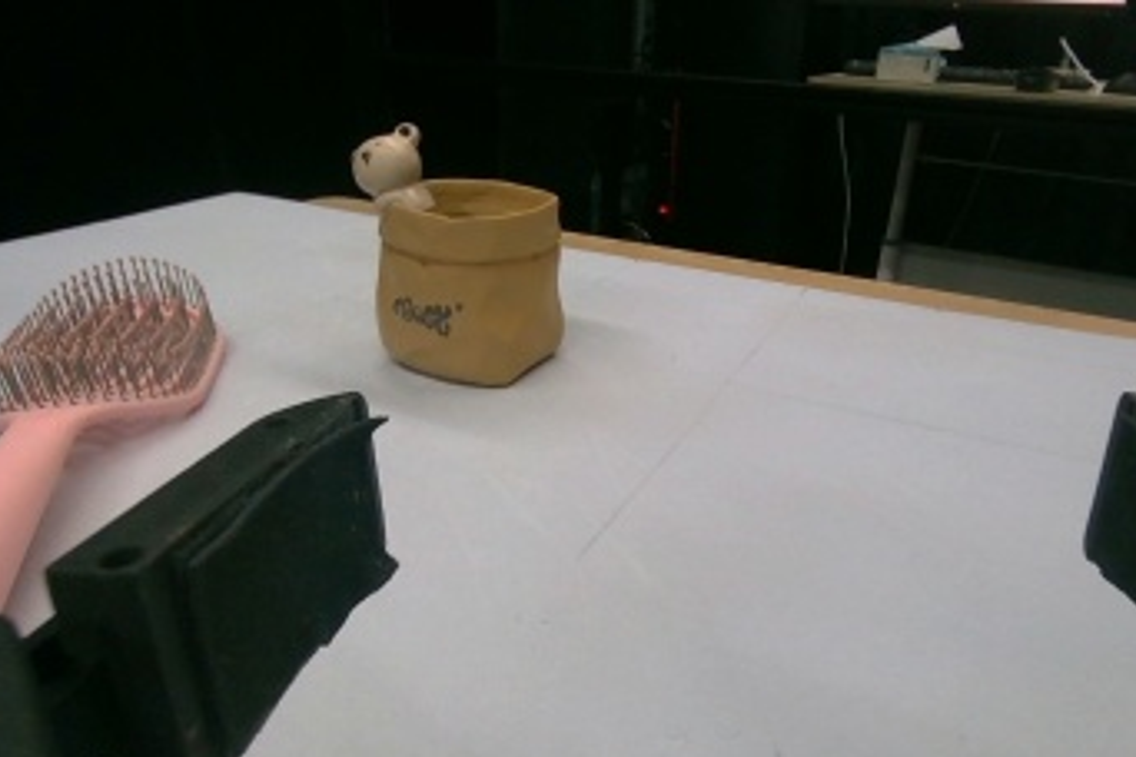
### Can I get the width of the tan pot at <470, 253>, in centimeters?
About 7.7 centimeters.

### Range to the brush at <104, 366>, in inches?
About 11.3 inches.

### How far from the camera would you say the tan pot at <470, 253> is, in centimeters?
About 29.5 centimeters.

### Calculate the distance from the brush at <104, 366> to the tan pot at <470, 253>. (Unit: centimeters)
About 15.2 centimeters.

